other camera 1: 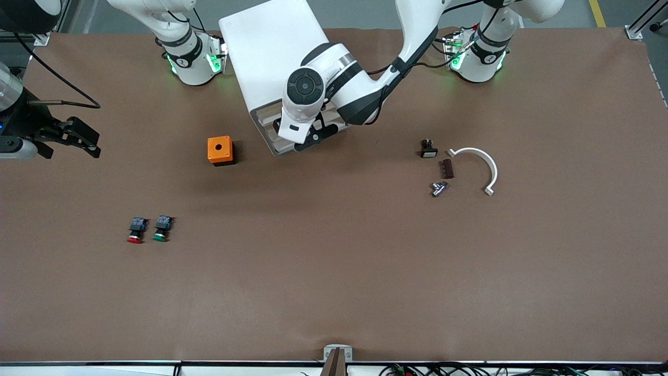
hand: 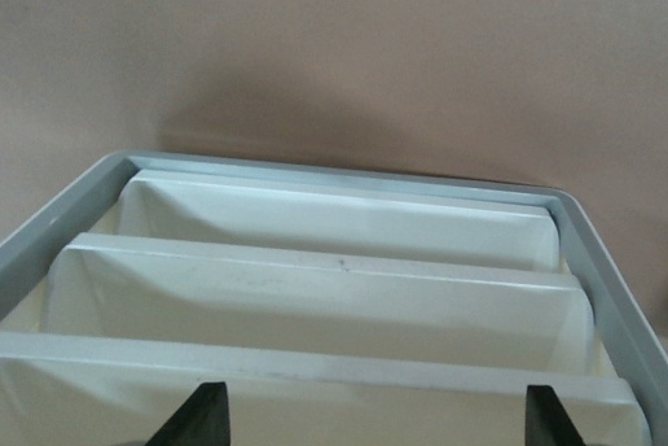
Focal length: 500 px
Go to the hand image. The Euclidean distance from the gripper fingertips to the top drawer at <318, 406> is 4cm.
